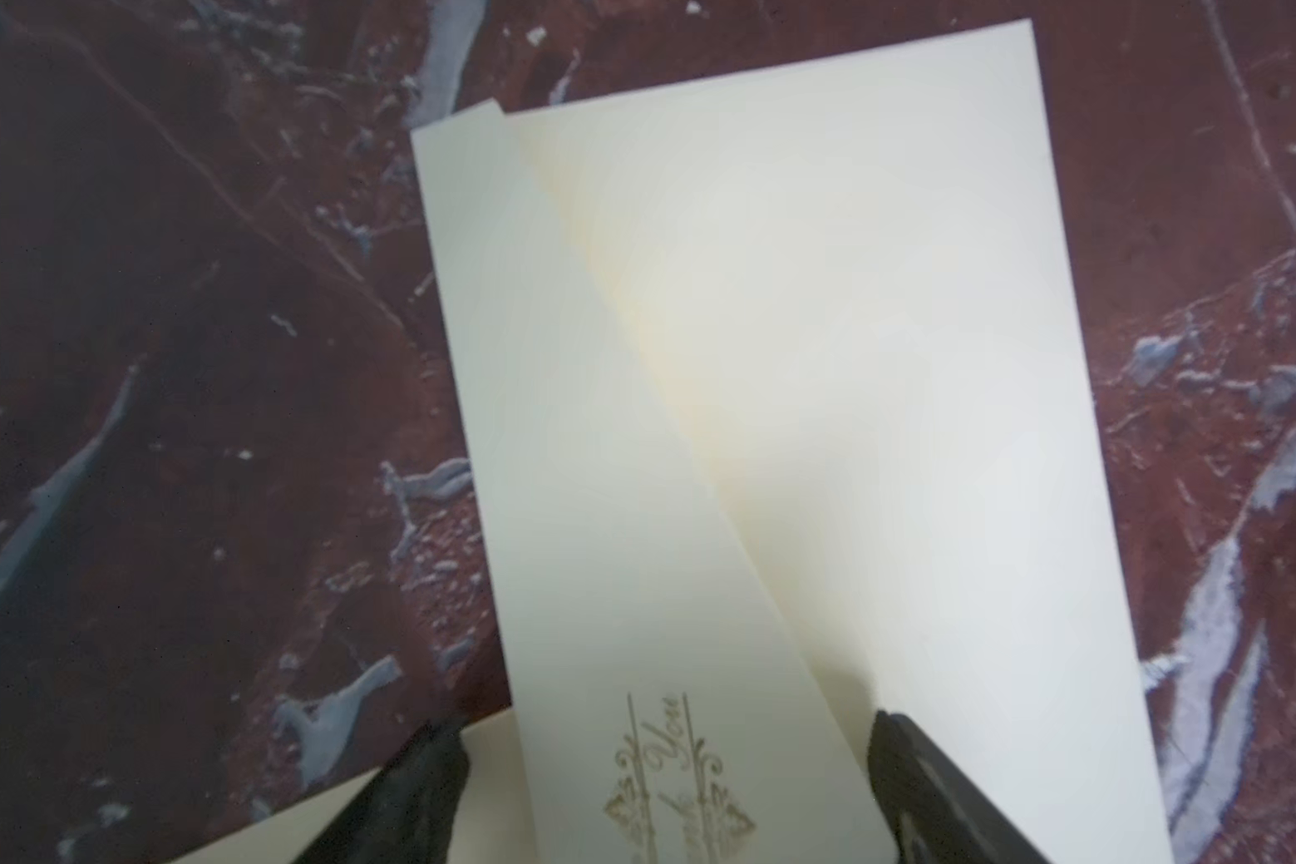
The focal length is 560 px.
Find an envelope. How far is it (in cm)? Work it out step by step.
Location: (819, 359)
Edges: (492, 574), (1103, 470)
Span in pixels = sqrt((1103 - 492)^2 + (574 - 470)^2) = 620 px
Physical span ≈ 11.2 cm
Depth = focal length * physical span / span in pixels = 560 * 11.2 / 620 = 10.1 cm
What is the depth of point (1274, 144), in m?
0.103
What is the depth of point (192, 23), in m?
0.097
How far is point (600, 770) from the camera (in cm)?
9.8
